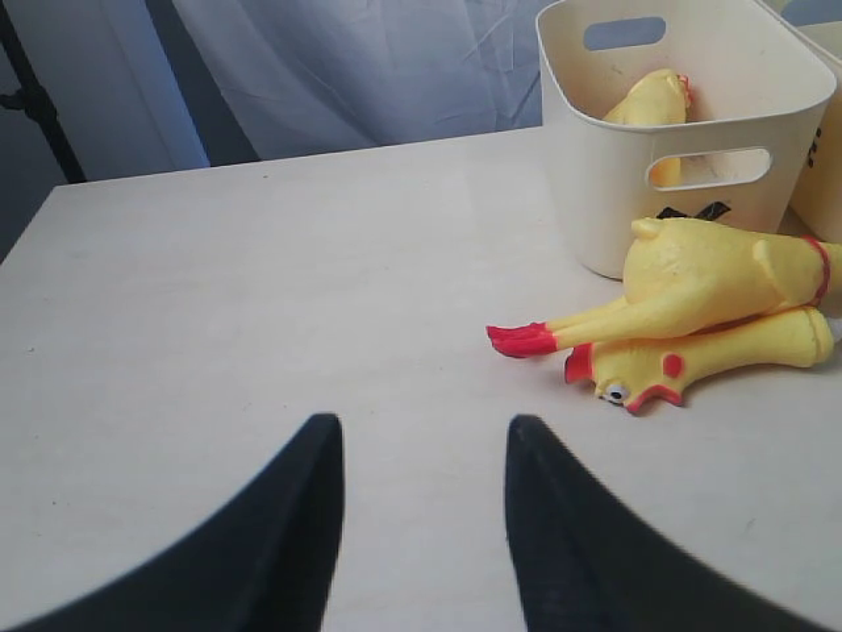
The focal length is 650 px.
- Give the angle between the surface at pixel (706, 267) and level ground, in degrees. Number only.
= 29
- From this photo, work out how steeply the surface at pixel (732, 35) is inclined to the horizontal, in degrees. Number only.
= 83
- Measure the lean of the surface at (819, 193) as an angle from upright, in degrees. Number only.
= 4
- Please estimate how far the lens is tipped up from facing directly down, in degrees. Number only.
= 46
